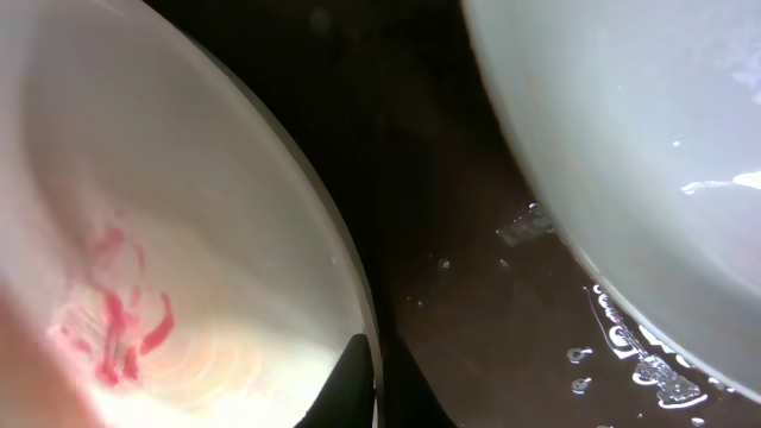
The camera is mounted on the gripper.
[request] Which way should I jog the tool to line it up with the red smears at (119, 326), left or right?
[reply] Left
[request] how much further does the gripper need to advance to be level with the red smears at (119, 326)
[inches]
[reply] Approx. 1.0 in
